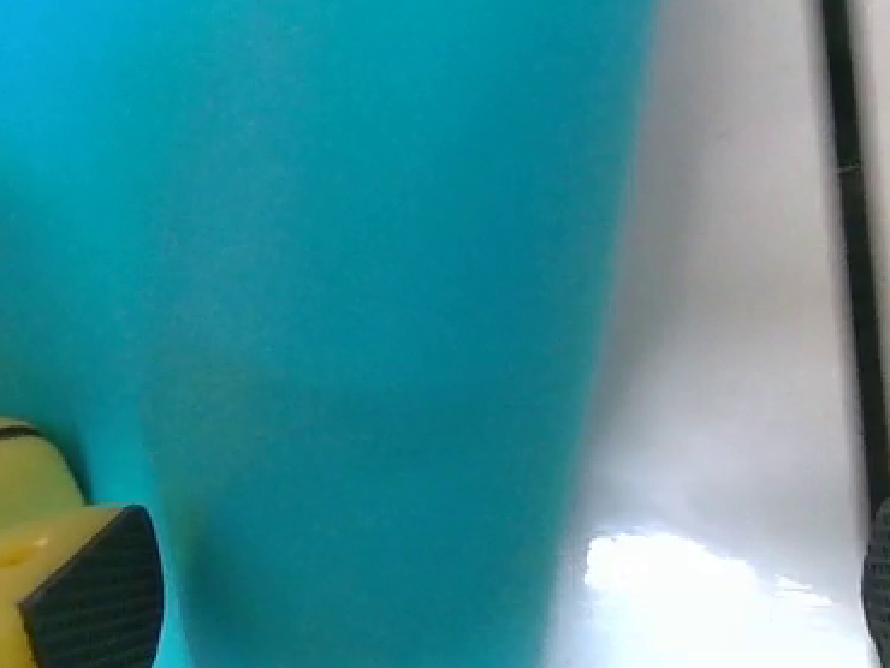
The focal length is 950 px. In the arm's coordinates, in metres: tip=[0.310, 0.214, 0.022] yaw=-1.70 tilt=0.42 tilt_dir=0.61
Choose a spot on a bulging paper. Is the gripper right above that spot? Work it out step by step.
Bulging paper: at (304, 212)
Spot straight below the gripper: (515, 550)
Gap right in the image ≈ -0.018 m
Gap up in the image ≈ 0.034 m
Image right, in the arm's axes = (cos(yaw), sin(yaw)) = (cos(-1.70), sin(-1.70)) = (-0.129, -0.992)
Image up, in the arm's axes = (-sin(yaw), cos(yaw)) = (0.992, -0.129)
Move = gap right × image right + gap up × image up = -0.018 × (-0.129, -0.992) + 0.034 × (0.992, -0.129) = (0.036, 0.013) m
Target = tip + move = (0.310, 0.214) + (0.036, 0.013) = (0.346, 0.227) m
Distance to move = √(0.036² + 0.013²) = 0.038 m
Lined up (within 0.02 m)? 0.038 ≥ 0.02, so no
